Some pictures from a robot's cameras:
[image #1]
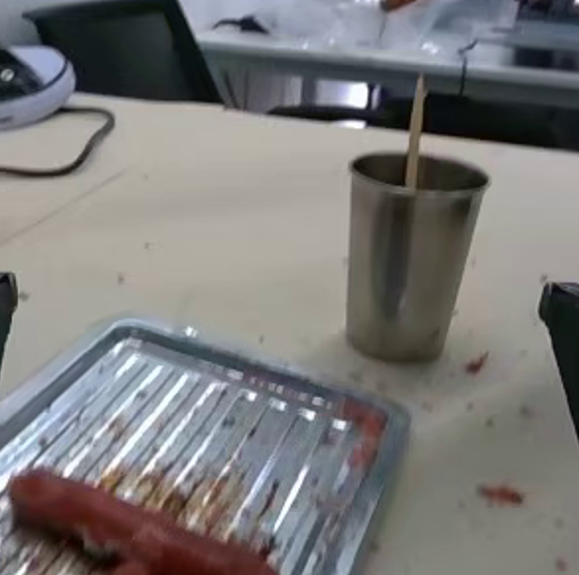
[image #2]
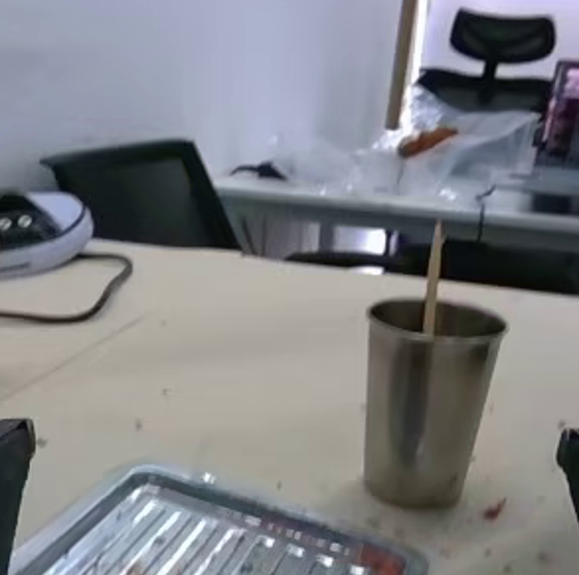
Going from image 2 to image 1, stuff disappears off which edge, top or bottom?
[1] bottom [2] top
[2] top
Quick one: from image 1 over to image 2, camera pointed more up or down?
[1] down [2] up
[2] up
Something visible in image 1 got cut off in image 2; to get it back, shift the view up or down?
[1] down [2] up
[1] down
